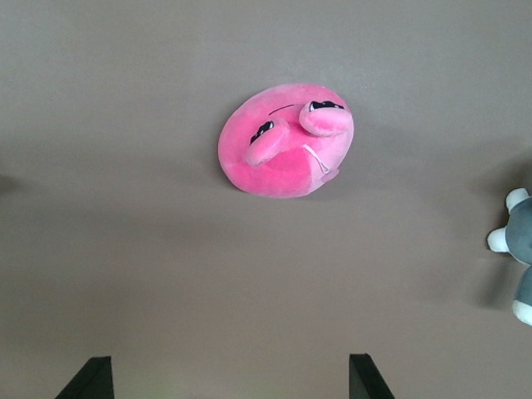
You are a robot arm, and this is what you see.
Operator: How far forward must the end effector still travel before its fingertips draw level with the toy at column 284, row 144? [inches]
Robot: 14.0 in
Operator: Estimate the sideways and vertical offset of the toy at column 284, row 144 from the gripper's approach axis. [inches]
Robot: 1.8 in right, 4.2 in up
